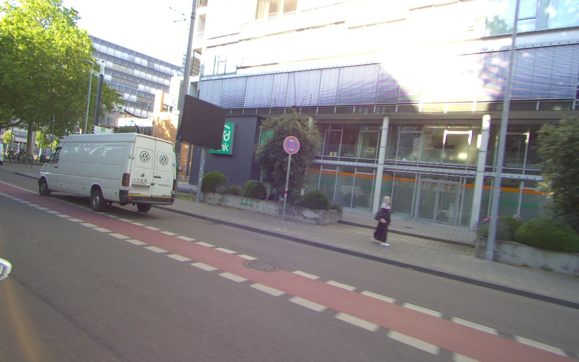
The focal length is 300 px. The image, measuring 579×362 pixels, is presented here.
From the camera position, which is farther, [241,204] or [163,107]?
[163,107]

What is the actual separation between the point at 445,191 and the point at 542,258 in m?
10.4

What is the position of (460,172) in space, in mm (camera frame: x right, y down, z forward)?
(10232, -980, 17977)

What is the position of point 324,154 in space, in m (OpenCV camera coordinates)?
(2.72, -2.72, 24.12)

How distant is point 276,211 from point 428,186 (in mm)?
11020

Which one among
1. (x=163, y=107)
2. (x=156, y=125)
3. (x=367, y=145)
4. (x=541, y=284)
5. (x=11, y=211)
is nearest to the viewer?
(x=541, y=284)

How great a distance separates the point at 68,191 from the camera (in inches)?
428

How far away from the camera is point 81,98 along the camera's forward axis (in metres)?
35.6

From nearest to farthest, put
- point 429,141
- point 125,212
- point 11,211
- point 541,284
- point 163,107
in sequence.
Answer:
point 541,284, point 11,211, point 125,212, point 429,141, point 163,107

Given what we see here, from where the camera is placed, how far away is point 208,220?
1146cm

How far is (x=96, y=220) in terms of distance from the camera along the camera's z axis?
27.6 feet

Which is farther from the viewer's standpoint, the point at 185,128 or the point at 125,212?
the point at 185,128

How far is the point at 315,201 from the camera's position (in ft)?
41.2

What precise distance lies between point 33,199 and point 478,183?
20.5 m

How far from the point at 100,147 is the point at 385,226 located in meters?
9.89

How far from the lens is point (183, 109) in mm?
16533

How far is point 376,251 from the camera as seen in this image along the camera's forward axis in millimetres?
8829

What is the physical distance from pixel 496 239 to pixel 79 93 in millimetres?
41954

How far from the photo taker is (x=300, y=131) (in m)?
12.9

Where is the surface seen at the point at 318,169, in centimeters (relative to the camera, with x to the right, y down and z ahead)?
(221, -147, 2360)

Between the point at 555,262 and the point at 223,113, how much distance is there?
46.6 ft

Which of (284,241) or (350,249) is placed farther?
(284,241)

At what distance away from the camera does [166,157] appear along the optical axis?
9838mm
